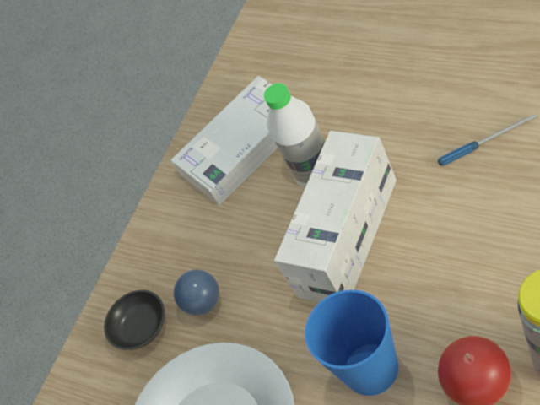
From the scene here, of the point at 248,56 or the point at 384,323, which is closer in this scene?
the point at 384,323

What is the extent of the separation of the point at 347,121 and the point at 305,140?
0.139 metres

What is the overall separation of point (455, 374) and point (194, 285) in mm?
339

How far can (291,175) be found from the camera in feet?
4.169

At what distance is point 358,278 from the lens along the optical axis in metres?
1.150

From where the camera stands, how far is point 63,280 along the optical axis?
2.394m

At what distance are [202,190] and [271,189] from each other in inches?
3.82

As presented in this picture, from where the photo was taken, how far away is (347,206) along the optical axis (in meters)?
1.100

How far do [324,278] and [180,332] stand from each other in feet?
0.718

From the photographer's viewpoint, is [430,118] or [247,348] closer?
[247,348]

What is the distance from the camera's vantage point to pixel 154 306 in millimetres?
1217

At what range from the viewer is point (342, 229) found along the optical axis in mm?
1088

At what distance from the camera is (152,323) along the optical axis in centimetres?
120.9

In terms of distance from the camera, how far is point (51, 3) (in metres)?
3.032

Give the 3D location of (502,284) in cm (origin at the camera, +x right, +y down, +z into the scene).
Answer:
(26.2, 9.3, 108.6)

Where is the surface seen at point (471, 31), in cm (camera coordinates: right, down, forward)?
(27.2, -23.1, 130.5)

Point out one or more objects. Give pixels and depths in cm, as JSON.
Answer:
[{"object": "bowl", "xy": [134, 320], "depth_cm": 122.1}, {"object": "ball", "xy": [196, 292], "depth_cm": 115.5}]

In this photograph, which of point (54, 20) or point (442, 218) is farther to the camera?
point (54, 20)
